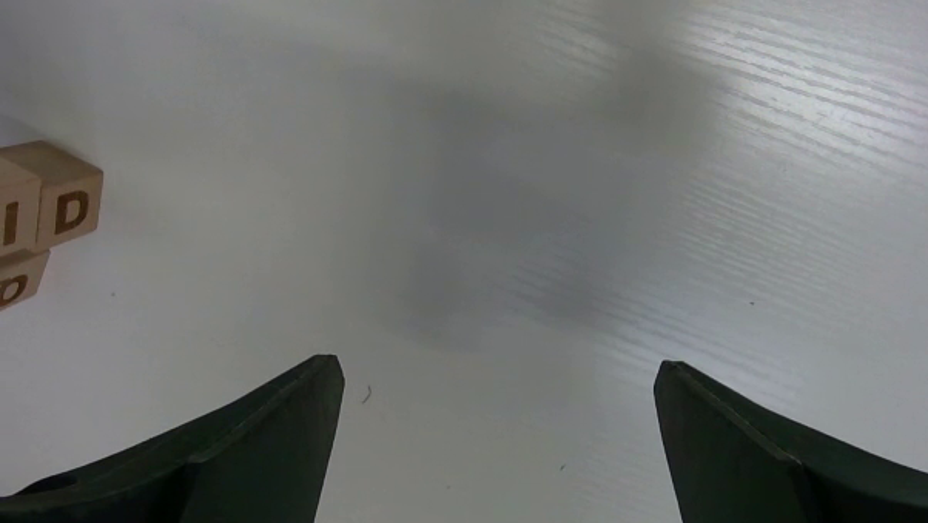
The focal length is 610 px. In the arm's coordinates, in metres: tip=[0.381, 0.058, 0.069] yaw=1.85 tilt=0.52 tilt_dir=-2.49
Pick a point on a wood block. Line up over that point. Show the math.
Wood block: pixel (70, 181)
Where the gripper would land: (541, 263)
Gap right in the picture ≈ -0.185 m
Gap up in the picture ≈ 0.028 m
Picture right, in the arm's axes = (cos(yaw), sin(yaw)) = (cos(1.85), sin(1.85)) = (-0.276, 0.961)
Picture up, in the arm's axes = (-sin(yaw), cos(yaw)) = (-0.961, -0.276)
Move = gap right × picture right + gap up × picture up = -0.185 × (-0.276, 0.961) + 0.028 × (-0.961, -0.276) = (0.024, -0.186) m
Target = tip + move = (0.381, 0.058) + (0.024, -0.186) = (0.405, -0.128) m
Distance to move = √(0.024² + (-0.186)²) = 0.188 m
Lined up before moving (within 0.02 m)? 0.188 ≥ 0.02, so no
